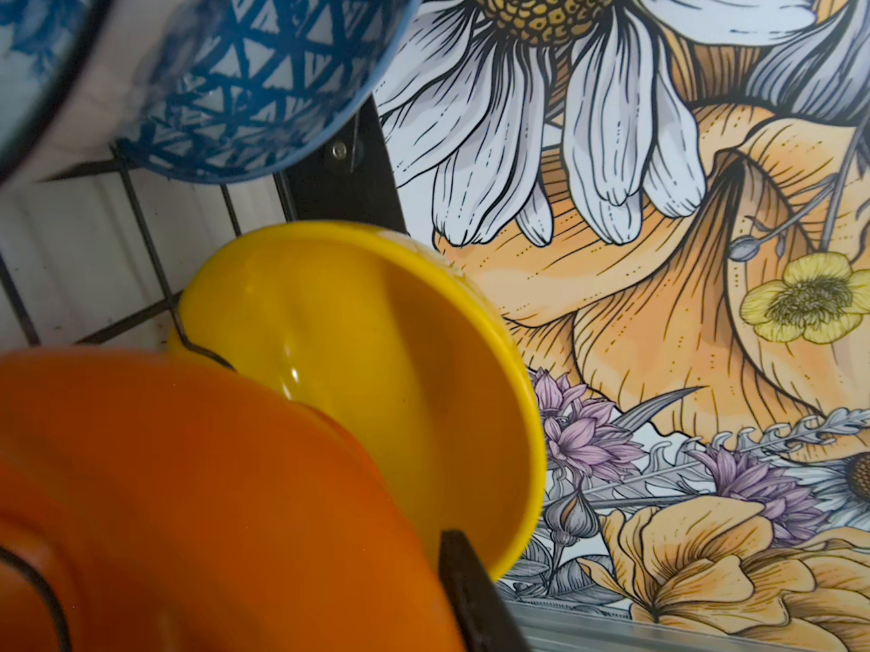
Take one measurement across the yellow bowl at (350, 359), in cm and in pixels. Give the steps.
Physical size ≈ 9.4 cm
Edges: (246, 235), (541, 504)
Size in pixels = √((541 − 246)² + (504 − 235)²) = 399 px
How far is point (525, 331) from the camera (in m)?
0.342
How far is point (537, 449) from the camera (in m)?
0.103
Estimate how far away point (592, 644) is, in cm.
45.5
